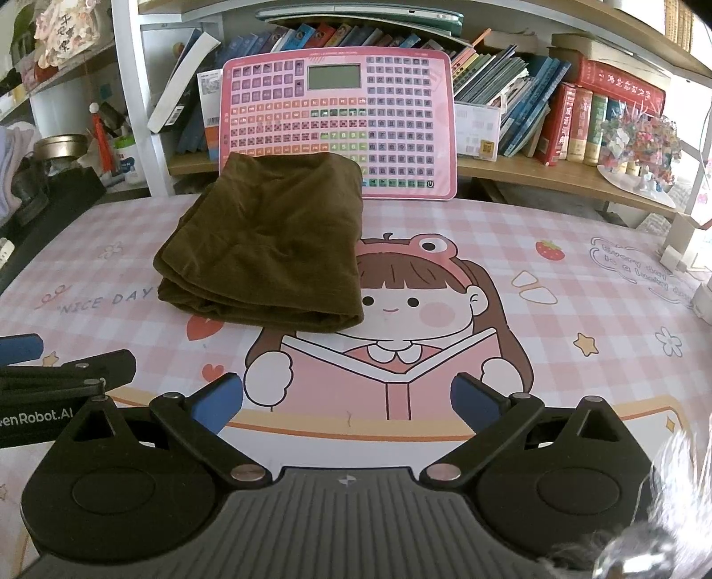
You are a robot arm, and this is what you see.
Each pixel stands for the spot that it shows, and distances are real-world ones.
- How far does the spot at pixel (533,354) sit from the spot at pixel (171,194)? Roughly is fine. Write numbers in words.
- five hundred forty-nine millimetres
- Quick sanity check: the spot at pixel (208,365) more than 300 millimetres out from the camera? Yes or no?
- no
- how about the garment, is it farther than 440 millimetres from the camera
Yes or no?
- no
